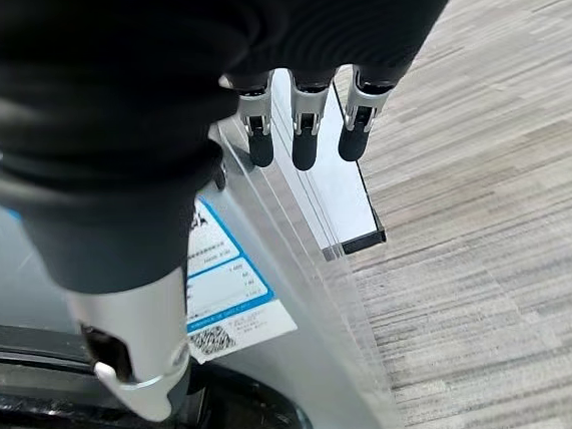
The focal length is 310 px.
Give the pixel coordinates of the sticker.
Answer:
[222, 283]

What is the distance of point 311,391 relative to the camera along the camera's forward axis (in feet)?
0.765

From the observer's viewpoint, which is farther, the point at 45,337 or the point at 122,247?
the point at 45,337

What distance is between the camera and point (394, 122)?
4.215 ft

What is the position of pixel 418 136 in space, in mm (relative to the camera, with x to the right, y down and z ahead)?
(462, -270, 1150)

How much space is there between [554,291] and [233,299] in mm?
689

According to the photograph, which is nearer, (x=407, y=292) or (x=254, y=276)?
(x=254, y=276)

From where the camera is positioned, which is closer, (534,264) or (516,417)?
(516,417)

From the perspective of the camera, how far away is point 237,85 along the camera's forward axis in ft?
0.389

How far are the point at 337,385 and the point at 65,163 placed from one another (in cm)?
24.7

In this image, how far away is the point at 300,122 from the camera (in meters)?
0.154

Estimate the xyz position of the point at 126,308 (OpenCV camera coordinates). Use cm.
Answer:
(-3.4, 2.0, 6.6)

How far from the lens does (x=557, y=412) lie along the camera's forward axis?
0.462m

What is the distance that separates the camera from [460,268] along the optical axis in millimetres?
710

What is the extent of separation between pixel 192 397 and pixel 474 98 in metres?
1.351

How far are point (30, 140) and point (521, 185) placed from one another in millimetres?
999

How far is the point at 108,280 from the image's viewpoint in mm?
62

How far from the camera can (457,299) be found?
2.159 ft
